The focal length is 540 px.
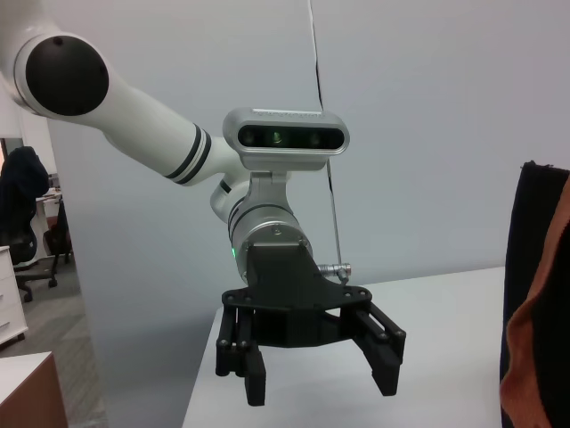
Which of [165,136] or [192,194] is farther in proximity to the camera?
[192,194]

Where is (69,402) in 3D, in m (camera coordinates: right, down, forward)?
(-0.685, 0.580, 1.688)

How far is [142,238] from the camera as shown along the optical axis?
816 mm

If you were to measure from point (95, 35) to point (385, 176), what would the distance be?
0.46m

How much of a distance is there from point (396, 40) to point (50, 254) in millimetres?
3249

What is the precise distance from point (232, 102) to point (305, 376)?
0.43 meters

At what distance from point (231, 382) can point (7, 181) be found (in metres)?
2.61

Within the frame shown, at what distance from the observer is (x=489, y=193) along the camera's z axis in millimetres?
814

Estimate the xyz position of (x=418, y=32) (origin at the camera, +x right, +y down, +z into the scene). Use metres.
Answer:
(0.182, -0.262, 0.779)

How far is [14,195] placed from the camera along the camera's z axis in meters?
2.75

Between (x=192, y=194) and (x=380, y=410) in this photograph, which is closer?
(x=380, y=410)

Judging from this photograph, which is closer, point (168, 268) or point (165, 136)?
point (165, 136)

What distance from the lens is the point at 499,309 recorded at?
64.0 centimetres

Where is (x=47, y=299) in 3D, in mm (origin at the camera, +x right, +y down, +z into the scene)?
(-1323, 456, 2961)

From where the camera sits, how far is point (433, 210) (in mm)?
813

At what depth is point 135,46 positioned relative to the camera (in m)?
0.77

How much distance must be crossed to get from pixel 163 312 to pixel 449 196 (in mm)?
469

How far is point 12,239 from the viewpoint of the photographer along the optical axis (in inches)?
110.48

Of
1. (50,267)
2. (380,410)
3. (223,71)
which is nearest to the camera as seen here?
(380,410)

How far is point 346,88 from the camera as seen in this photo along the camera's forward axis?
0.79 meters

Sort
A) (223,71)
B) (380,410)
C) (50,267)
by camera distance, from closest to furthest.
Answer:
1. (380,410)
2. (223,71)
3. (50,267)

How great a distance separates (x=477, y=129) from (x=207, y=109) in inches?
15.67

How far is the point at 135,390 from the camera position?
33.39 inches
